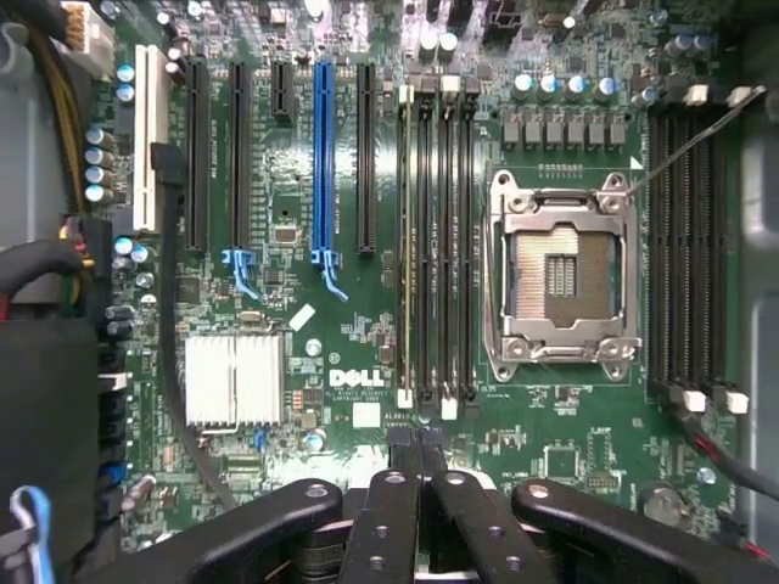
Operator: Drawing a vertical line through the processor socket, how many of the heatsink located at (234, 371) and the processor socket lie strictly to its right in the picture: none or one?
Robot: None
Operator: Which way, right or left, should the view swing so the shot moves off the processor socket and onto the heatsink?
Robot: Left
